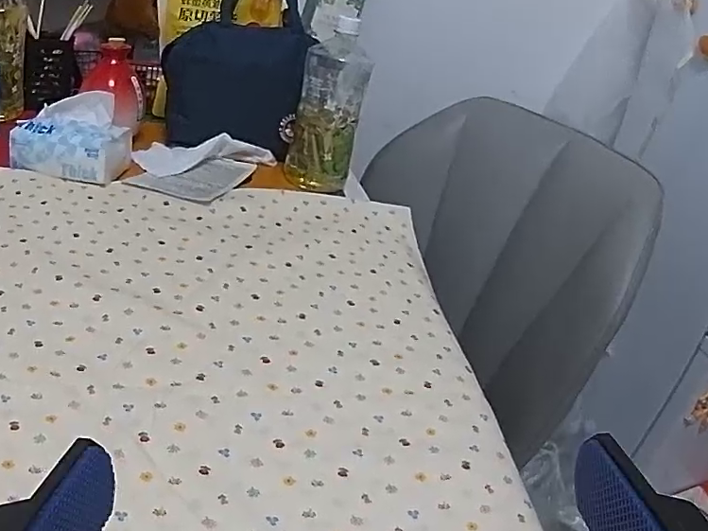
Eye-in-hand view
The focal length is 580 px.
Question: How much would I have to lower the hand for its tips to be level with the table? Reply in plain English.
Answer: The tool tip's height over the table is 19.3 centimeters.

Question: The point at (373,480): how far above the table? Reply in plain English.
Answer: The point at (373,480) is 0.0 centimeters above the table.

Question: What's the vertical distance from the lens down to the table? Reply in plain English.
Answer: The lens's height over the table is 28.7 centimeters.

